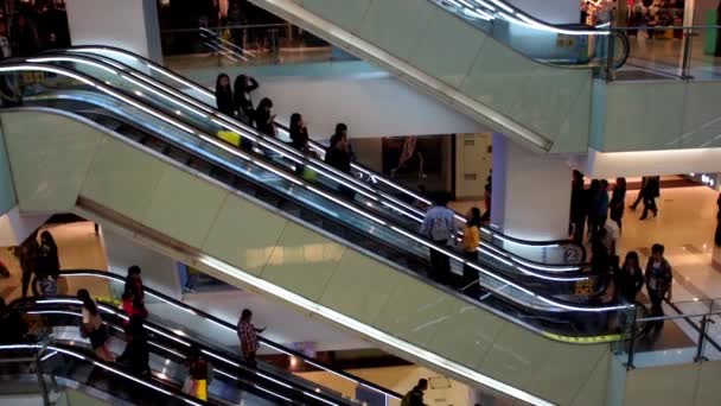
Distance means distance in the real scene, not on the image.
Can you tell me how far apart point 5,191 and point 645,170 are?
850 cm

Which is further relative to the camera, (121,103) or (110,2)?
(110,2)

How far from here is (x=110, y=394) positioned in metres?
8.15

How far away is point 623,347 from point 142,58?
8015 mm

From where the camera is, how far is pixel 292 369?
39.7ft

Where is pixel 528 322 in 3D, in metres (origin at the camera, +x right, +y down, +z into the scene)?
(2.31, 1.64, 9.41)

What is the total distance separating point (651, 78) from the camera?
30.7 ft

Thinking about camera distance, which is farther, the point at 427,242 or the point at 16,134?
the point at 427,242

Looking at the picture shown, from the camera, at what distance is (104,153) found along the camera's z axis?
7703 millimetres

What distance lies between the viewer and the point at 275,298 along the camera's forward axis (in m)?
8.73

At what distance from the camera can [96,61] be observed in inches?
342

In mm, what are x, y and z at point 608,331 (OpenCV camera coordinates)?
(3418, 1770, 9391)

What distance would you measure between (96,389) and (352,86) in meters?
5.86

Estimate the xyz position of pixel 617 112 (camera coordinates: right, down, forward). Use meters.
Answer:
(3.49, -1.23, 9.28)

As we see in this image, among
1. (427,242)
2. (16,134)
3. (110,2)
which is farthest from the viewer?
(110,2)

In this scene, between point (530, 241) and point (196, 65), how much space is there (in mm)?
6538

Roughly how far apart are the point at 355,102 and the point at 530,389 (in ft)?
16.9

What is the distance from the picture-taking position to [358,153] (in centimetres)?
1958

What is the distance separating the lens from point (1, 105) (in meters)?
7.54

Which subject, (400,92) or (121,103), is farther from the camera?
(400,92)

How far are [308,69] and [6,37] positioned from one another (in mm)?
4729

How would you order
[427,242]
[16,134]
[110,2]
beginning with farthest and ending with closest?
[110,2] → [427,242] → [16,134]

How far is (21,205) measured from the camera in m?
7.75
